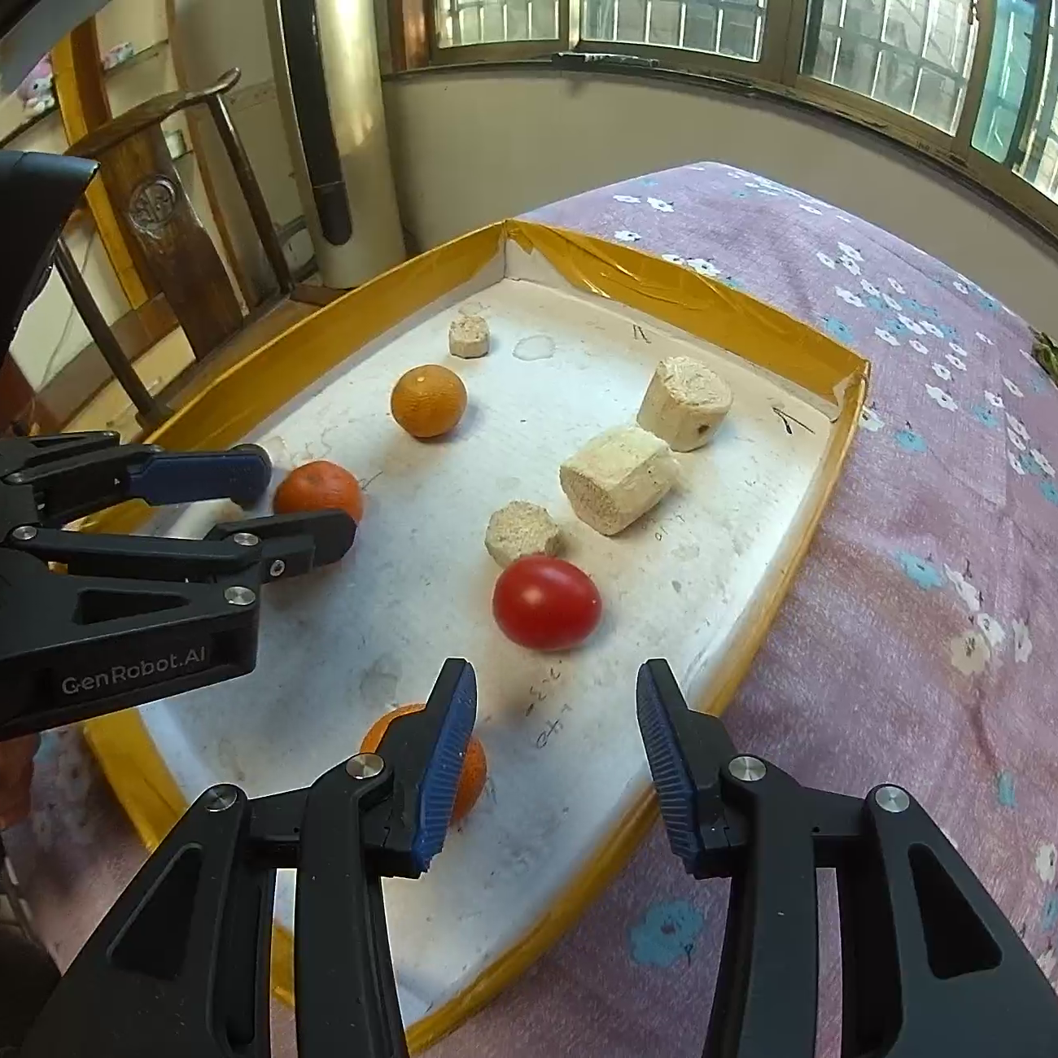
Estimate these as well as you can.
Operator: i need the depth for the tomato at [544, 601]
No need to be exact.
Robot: 144mm
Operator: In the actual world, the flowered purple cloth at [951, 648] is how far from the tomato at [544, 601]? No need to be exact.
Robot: 168mm
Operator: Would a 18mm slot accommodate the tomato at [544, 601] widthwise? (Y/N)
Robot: N
